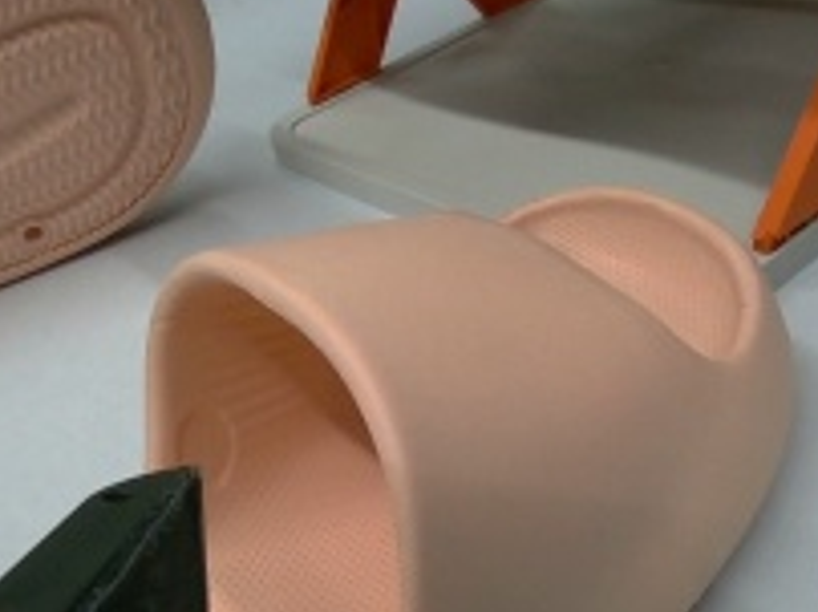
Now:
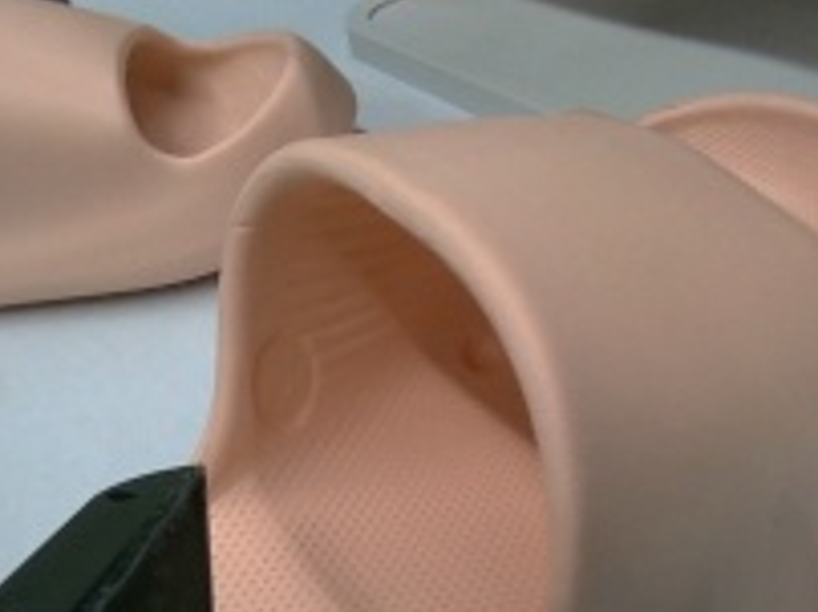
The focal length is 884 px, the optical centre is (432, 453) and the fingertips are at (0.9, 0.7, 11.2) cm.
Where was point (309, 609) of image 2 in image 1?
out of view
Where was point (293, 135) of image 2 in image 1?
[200, 248]
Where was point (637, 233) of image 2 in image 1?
[471, 310]
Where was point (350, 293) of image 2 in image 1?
[260, 373]
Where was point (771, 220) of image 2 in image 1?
[590, 293]
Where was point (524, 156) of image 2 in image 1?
[381, 253]
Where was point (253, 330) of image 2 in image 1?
[175, 407]
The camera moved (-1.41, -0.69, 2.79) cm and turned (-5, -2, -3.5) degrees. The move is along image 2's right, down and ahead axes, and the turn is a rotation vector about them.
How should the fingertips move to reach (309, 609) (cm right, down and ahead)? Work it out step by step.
Same point in image 1: out of view, so can't triangulate
Estimated depth ~ 14.7 cm
Right of the camera = (x - centre x) * depth / focal length = (309 - 432) * 14.7 / 884 = -2.0 cm
Down from the camera = (y - centre y) * depth / focal length = (609 - 453) * 14.7 / 884 = 2.6 cm
From the fingertips = (right, down, depth) - fingertips = (-2.0, 2.6, 14.7) - (0.9, 0.7, 11.2) = (-2.9, 1.9, 3.5) cm
Between the fingers? no
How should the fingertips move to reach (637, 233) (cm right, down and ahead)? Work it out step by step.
Same point in image 1: (471, 310)
Lens distortion: small
Without the rotation = (471, 310) rotated by (5, 2, 3.5) degrees = (514, 233)
Disparity in x = 514 - 637 = -123 px
Pixels from centre = 514 - 432 = 82 px
Depth = (focal length * move right - pixels from centre * move ahead) / disparity = (884 * (-1.41) - 82 * 2.79) / (-123) = (-1246.44 - 228.78) / (-123) = -1475.22 / (-123) = 12.0 cm
Right of the camera = (x - centre x) * depth / focal length = (637 - 432) * 12.0 / 884 = 2.8 cm
Down from the camera = (y - centre y) * depth / focal length = (233 - 453) * 12.0 / 884 = -3.0 cm
From the fingertips = (right, down, depth) - fingertips = (2.8, -3.0, 12.0) - (0.9, 0.7, 11.2) = (1.9, -3.7, 0.8) cm
Between the fingers? no
